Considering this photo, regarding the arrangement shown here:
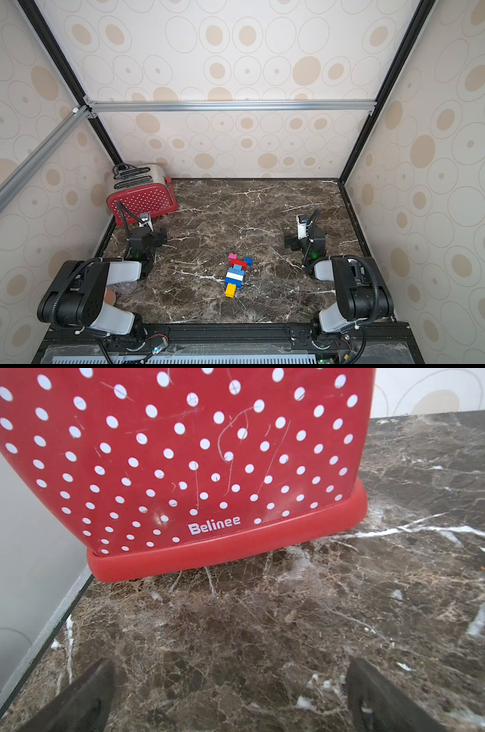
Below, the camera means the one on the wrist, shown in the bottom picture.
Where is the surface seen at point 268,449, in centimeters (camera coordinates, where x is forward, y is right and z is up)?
(15.0, 1.6, 6.2)

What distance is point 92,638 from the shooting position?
0.208 meters

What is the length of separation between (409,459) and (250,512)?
0.713 ft

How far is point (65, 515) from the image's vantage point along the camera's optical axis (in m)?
0.169

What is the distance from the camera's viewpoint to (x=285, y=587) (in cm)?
20.7

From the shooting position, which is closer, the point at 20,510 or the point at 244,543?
the point at 244,543

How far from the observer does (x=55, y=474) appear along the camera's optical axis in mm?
144

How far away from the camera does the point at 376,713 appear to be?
0.082 metres

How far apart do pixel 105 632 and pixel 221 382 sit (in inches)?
8.30

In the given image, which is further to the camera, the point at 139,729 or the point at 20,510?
the point at 20,510

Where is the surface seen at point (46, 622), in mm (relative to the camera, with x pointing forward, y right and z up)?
(271, -238, -82)

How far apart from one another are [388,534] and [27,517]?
38.0 centimetres

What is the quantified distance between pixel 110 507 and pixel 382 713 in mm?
185

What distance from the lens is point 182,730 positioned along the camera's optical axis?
158 mm

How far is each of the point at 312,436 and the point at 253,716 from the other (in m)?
0.175

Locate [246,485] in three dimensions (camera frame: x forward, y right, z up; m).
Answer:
(0.167, 0.002, 0.043)

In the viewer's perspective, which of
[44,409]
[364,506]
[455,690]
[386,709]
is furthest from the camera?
[364,506]

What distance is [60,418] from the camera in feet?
0.395

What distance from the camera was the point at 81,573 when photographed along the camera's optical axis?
1.018ft

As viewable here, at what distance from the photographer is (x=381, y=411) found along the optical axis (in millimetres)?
366

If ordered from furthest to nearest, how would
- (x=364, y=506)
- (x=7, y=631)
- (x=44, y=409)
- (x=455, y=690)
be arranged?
(x=7, y=631) → (x=364, y=506) → (x=455, y=690) → (x=44, y=409)

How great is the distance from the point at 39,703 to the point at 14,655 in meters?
0.105

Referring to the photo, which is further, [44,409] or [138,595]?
[138,595]
